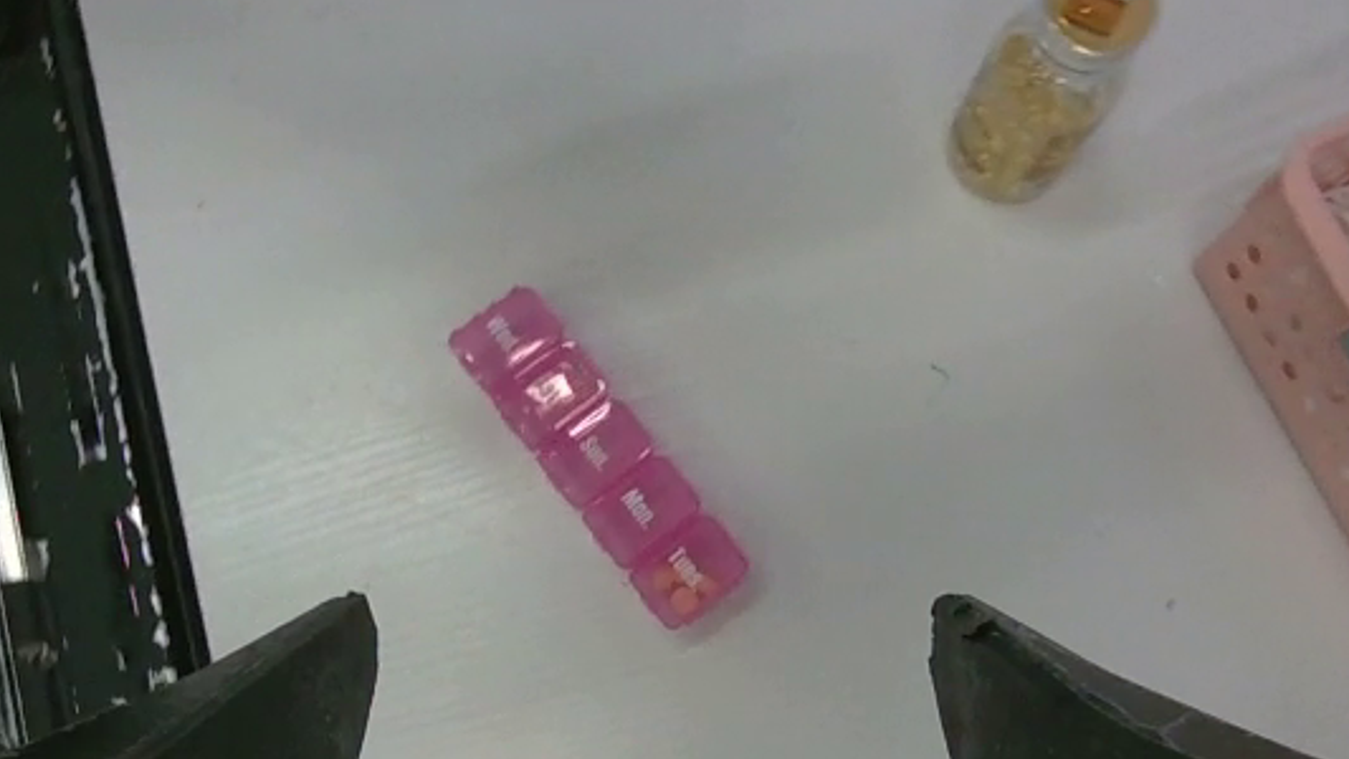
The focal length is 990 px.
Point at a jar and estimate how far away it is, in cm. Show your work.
Location: (1049, 82)
Opposite edges: (995, 41), (1108, 109)
Size in pixels = √((1108 − 995)² + (109 − 41)²) = 132 px
Physical size ≈ 4.8 cm
Distance = focal length × physical size ÷ size in pixels = 990 × 4.8 ÷ 132 = 36.0 cm
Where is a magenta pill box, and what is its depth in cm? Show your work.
Location: (639, 502)
Opposite edges: (487, 309), (715, 606)
Size in pixels = √((715 − 487)² + (606 − 309)²) = 374 px
Physical size ≈ 14.2 cm
Distance = focal length × physical size ÷ size in pixels = 990 × 14.2 ÷ 374 = 37.6 cm
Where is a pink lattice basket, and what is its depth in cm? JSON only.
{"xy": [1289, 287], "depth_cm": 35.3}
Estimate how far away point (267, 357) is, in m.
0.40
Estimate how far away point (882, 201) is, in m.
0.41
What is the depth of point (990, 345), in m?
0.40
